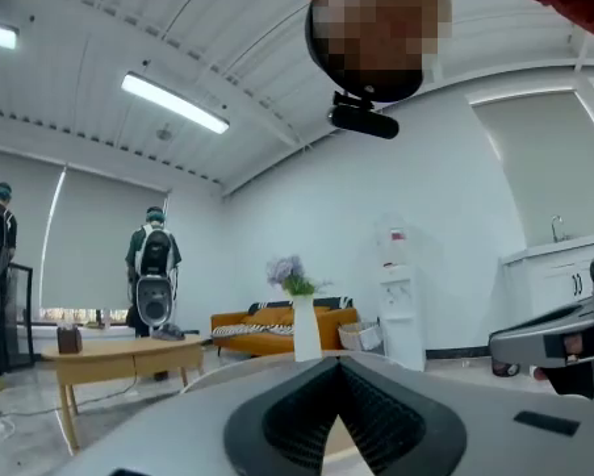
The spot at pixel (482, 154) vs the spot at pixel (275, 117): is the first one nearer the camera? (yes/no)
yes
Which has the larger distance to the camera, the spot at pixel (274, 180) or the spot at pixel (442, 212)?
the spot at pixel (274, 180)
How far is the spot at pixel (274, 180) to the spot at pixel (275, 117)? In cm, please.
95 centimetres
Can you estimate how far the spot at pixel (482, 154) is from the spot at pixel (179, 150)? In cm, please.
384 centimetres
